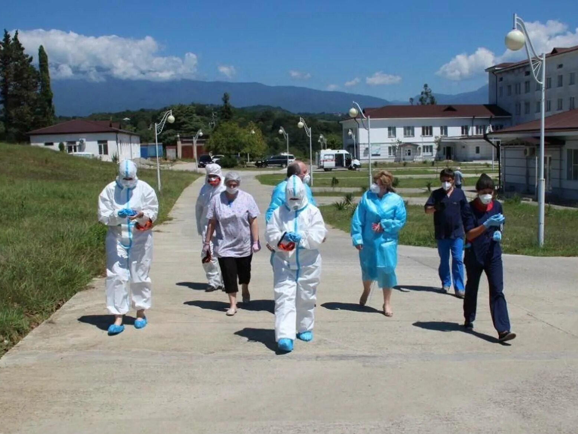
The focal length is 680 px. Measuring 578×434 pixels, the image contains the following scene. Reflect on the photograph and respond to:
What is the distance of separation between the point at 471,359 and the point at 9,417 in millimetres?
4011

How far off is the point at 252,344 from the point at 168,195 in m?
24.1

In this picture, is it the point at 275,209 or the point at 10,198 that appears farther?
the point at 10,198

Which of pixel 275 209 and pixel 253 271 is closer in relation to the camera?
pixel 275 209

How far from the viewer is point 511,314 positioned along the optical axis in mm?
8277

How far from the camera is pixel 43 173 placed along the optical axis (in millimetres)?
35919

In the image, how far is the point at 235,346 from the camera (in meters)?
6.83

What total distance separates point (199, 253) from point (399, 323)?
6.44 meters

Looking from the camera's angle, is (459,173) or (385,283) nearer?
(385,283)

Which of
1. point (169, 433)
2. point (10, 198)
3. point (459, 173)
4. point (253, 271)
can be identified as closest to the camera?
point (169, 433)

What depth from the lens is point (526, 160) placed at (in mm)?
33186

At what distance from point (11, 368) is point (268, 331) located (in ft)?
8.57

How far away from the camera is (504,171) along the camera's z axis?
3576cm

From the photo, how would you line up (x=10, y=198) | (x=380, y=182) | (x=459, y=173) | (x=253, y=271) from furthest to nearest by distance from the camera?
(x=10, y=198), (x=253, y=271), (x=459, y=173), (x=380, y=182)

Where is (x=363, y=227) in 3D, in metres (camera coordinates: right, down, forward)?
(0.88, 0.12, 8.11)

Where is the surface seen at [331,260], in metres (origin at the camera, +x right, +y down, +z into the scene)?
(0.77, 0.81, 12.55)

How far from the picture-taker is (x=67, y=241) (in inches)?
466

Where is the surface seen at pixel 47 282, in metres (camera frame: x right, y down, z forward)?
(-3.11, 0.85, 8.91)

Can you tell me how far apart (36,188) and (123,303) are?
1864cm

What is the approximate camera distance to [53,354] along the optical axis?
647cm

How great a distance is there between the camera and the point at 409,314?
27.1ft

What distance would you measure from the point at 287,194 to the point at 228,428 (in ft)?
8.48

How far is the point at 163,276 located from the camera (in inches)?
428
